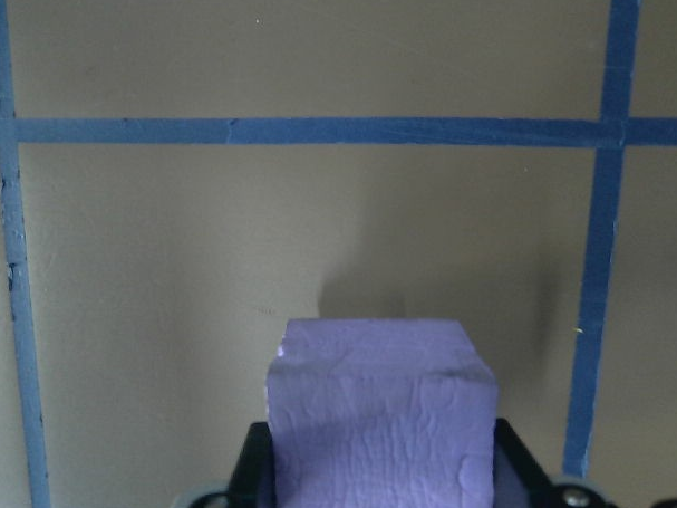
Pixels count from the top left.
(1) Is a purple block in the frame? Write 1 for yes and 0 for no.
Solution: 1
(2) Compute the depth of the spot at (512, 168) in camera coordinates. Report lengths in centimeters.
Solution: ~19.2 cm
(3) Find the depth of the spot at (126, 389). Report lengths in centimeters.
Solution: ~23.0 cm
